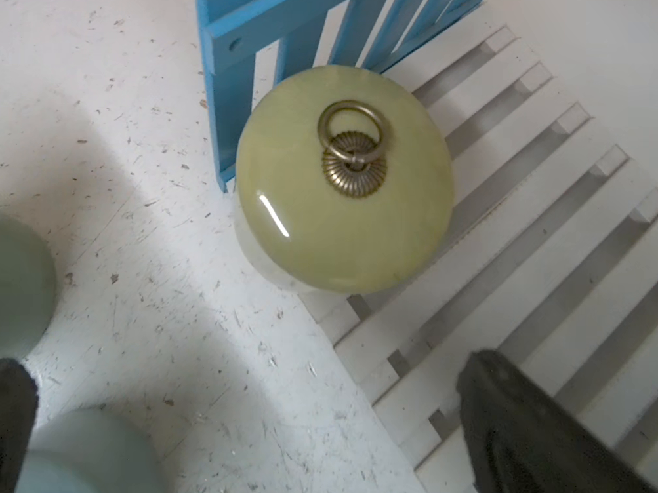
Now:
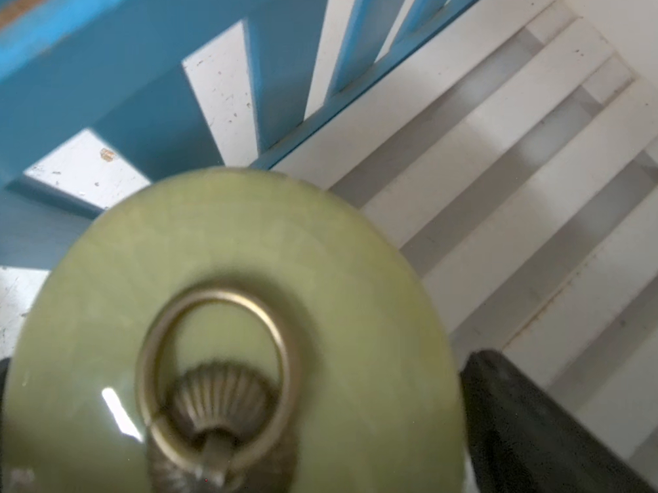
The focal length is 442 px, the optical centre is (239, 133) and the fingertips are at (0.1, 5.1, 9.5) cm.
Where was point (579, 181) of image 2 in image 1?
[514, 139]
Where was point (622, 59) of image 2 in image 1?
[544, 65]
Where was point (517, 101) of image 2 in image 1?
[476, 88]
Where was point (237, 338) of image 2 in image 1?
[359, 124]
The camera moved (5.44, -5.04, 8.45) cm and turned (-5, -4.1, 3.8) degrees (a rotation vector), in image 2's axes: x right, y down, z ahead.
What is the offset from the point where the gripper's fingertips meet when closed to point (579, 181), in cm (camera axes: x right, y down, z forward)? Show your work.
Match in image 1: (514, 139)
Lens distortion: small
With the camera's turn undone = (514, 139) rotated by (5, 4.1, -3.8) degrees = (560, 79)
Shift in y = 79 − 181 = -102 px
Pixels from centre = 79 − 133 = -54 px
Depth = (focal length × move down − pixels from centre × move ahead) / shift = (442 × (-5.04) − (-54) × 8.45) / (-102) = (-2227.68 − (-456.3)) / (-102) = -1771.38 / (-102) = 17.4 cm
Right of the camera = (x − centre x) × depth / focal length = (579 − 239) × 17.4 / 442 = 13.4 cm
Down from the camera = (y − centre y) × depth / focal length = (181 − 133) × 17.4 / 442 = 1.9 cm
From the fingertips = (right, down, depth) − fingertips = (13.4, 1.9, 17.4) − (0.1, 5.1, 9.5) = (13.3, -3.2, 7.9) cm
Between the fingers? no
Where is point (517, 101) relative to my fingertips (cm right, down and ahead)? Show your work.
Match in image 1: (476, 88)
Lens distortion: small
With the camera's turn undone = (476, 88) rotated by (5, 4.1, -3.8) degrees = (517, 28)
Shift in y = 28 − 101 = -73 px
Pixels from centre = 28 − 133 = -105 px
Depth = (focal length × move down − pixels from centre × move ahead) / shift = (442 × (-5.04) − (-105) × 8.45) / (-73) = (-2227.68 − (-887.25)) / (-73) = -1340.43 / (-73) = 18.4 cm
Right of the camera ≈ 11.5 cm
Down from the camera ≈ -1.2 cm
From the fingertips = (right, down, depth) − fingertips = (11.5, -1.2, 18.4) − (0.1, 5.1, 9.5) = (11.4, -6.3, 8.9) cm
Between the fingers? no
